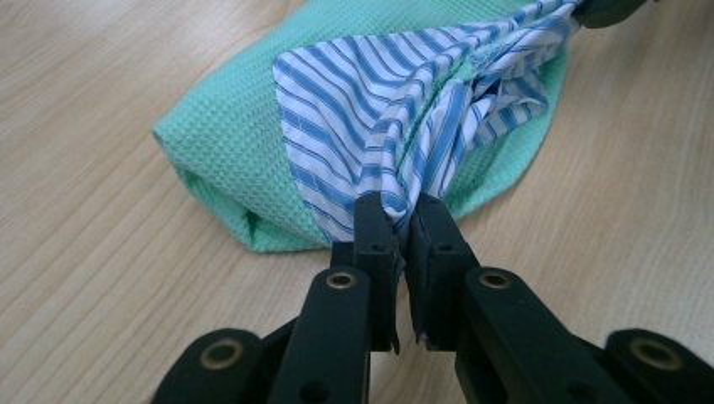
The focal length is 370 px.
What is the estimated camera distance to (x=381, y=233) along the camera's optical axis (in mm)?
82

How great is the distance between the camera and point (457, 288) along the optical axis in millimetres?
75

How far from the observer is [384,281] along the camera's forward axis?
3.01 inches

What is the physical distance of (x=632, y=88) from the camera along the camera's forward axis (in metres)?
0.156

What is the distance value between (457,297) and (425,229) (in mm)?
16

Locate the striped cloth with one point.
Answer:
(379,118)

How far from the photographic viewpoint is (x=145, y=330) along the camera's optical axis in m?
0.126

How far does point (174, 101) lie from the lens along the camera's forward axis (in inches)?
6.77

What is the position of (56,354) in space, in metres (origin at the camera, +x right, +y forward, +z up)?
(-0.103, 0.124, -0.053)

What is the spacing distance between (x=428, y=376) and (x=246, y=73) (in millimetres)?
110

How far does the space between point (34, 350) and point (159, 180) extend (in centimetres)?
7.2

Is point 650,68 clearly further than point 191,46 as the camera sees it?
No

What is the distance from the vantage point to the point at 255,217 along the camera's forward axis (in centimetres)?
13.6

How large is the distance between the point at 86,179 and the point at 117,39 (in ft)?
0.289

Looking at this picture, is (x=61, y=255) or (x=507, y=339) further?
(x=61, y=255)

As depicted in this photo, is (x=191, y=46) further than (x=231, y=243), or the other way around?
(x=191, y=46)

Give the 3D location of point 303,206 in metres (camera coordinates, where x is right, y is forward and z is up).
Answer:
(-0.015, 0.106, -0.001)

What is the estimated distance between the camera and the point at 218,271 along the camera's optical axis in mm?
133
